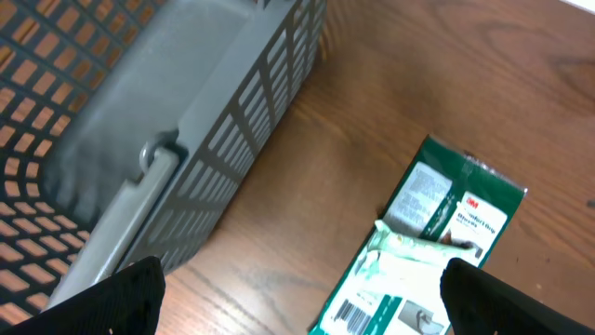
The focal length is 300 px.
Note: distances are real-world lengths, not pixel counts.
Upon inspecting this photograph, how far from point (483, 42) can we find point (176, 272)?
536mm

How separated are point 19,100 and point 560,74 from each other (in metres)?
0.693

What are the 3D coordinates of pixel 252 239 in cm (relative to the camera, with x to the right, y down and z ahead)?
(-6.1, 9.3, 39.1)

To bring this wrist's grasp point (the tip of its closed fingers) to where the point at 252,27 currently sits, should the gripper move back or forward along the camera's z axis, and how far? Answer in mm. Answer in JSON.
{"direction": "forward", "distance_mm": 52}

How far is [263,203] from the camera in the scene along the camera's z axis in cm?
39.9

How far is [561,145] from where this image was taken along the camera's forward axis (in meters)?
0.404

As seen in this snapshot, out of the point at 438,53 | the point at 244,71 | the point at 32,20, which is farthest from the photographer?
the point at 438,53

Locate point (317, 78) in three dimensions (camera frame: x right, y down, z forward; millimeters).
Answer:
(25, -128, 432)

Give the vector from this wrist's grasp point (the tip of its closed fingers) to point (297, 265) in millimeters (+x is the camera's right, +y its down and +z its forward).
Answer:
(-2, 90, 288)

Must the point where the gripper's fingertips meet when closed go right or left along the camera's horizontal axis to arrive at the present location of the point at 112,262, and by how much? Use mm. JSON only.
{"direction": "left", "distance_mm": 80}

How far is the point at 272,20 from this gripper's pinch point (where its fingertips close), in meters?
0.119

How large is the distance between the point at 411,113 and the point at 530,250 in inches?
9.08

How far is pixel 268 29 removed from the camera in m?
0.147

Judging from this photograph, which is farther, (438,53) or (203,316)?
(438,53)

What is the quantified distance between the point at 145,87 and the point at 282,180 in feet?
0.750

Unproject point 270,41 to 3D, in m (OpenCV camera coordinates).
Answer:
(-0.015, -0.062, 0.148)

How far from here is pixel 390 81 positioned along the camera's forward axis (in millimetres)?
429

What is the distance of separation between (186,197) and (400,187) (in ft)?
0.921

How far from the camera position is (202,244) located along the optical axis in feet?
1.196

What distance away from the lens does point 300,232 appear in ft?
1.282

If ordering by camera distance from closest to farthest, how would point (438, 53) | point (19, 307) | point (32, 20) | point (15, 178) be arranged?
point (19, 307), point (32, 20), point (15, 178), point (438, 53)

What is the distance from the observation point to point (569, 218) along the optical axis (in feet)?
1.262

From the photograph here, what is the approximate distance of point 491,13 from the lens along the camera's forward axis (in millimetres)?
448

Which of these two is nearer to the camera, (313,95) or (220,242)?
(220,242)

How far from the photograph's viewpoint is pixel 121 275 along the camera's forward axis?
0.079 m

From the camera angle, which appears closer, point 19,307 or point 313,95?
point 19,307

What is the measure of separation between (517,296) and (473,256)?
13.59 inches
